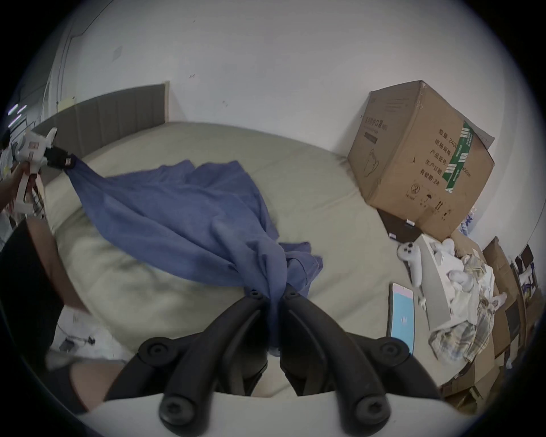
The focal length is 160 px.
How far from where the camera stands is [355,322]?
211mm

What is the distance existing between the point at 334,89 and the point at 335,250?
97.8 centimetres

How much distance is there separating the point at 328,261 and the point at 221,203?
0.792ft

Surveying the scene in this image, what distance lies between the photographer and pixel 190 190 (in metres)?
0.335

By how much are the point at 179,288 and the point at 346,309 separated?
0.885 feet

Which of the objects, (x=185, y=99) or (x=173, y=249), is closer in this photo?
(x=173, y=249)

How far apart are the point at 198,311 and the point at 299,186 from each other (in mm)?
430

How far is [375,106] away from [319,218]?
2.460 ft

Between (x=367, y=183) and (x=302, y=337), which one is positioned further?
(x=367, y=183)

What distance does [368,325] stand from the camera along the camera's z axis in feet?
0.682

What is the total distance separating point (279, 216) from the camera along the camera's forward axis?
1.200ft

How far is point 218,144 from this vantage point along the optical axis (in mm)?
655

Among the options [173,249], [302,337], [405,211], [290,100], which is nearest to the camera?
[302,337]

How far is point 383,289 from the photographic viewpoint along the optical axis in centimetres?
26.7

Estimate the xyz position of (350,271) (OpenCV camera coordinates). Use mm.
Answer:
(156, 106, 291)

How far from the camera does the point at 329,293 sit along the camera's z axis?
0.248 meters

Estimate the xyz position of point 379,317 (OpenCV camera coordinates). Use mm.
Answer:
(198, 182, 220)

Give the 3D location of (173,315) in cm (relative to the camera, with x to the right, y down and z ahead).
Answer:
(-13.7, 13.3, 17.0)

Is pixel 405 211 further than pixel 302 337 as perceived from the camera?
Yes

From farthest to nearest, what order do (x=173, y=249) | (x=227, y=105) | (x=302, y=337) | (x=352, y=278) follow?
(x=227, y=105), (x=352, y=278), (x=173, y=249), (x=302, y=337)

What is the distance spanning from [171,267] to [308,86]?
111.2 cm

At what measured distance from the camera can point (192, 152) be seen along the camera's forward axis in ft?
1.811

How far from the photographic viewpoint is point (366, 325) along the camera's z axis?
20.7 centimetres
